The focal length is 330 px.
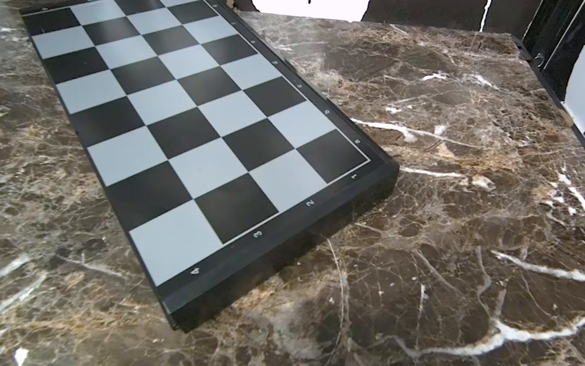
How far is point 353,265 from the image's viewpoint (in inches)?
7.48

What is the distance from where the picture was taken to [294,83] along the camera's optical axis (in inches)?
9.76

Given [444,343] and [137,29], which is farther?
[137,29]

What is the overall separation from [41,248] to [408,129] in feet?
0.814

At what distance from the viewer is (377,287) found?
181 mm

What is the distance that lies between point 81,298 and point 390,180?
0.574 ft

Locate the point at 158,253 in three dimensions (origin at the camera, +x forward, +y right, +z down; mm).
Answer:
(166, -60, 31)

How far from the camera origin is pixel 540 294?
0.174 metres

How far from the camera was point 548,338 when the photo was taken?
0.159 meters

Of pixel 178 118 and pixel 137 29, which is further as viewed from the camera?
pixel 137 29

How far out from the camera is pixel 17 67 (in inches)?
12.03

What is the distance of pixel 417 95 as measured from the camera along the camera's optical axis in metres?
0.291

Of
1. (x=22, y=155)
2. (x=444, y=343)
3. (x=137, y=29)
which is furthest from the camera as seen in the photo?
(x=137, y=29)

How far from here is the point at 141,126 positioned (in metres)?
0.220

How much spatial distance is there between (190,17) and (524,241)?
0.305m

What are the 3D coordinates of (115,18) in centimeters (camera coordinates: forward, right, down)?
(29.7, -13.5, -12.0)

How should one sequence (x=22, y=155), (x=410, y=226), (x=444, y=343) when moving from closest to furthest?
(x=444, y=343), (x=410, y=226), (x=22, y=155)

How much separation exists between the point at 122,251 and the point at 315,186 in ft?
0.367

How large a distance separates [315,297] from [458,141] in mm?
170

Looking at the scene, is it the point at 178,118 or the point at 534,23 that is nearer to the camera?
the point at 178,118

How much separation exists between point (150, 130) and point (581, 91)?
1.432ft

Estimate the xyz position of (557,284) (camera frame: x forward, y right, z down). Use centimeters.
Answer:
(17.7, 16.2, 5.8)

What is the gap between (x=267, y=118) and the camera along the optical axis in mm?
224
